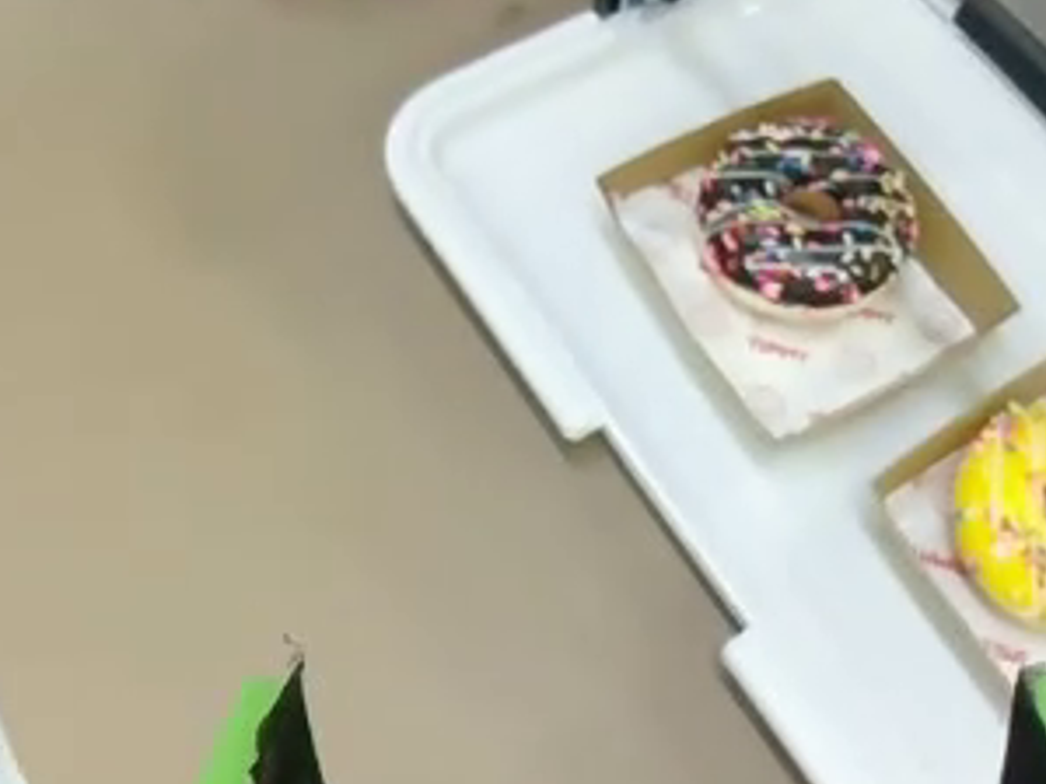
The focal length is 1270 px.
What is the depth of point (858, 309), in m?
0.541
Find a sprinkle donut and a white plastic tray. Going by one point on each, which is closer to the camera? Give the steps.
Sprinkle donut: at (809, 218), depth ≈ 52.7 cm
White plastic tray: at (893, 729), depth ≈ 45.8 cm
Comparison: 45.8 < 52.7
Closer to the camera: white plastic tray
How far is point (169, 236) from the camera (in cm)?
54.4
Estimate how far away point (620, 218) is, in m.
0.544
